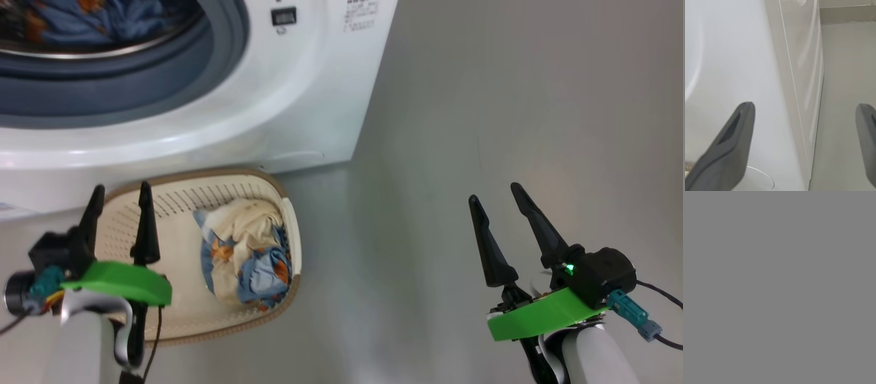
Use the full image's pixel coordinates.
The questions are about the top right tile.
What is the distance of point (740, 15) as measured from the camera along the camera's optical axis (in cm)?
23.9

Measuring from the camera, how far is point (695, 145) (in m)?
0.413

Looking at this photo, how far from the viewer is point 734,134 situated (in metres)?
0.085

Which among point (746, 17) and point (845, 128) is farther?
point (845, 128)

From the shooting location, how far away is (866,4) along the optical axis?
852 millimetres

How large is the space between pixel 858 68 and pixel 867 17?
0.859ft

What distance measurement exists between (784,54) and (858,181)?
0.327 metres

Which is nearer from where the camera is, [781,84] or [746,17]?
[746,17]

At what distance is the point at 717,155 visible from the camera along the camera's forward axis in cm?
7.6

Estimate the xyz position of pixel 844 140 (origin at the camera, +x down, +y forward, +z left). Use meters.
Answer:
(0.100, 0.570, -0.145)

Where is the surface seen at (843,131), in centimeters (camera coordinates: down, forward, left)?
(8.3, 58.7, -14.6)

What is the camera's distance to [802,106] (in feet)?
1.326

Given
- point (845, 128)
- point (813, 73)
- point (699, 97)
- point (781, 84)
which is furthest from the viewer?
point (845, 128)

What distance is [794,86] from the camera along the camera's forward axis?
0.346m

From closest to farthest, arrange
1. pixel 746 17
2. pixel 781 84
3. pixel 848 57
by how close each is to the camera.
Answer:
pixel 746 17
pixel 781 84
pixel 848 57

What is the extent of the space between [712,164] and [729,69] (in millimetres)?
226

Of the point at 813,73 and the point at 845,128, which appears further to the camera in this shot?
the point at 845,128

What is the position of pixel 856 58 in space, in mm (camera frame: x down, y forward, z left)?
(-114, 769, -241)

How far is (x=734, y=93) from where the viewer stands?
0.315 meters

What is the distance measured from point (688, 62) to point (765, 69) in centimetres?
10.1

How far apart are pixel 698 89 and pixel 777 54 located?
0.115 metres

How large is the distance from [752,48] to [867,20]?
2.445ft

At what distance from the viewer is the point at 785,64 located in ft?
0.981
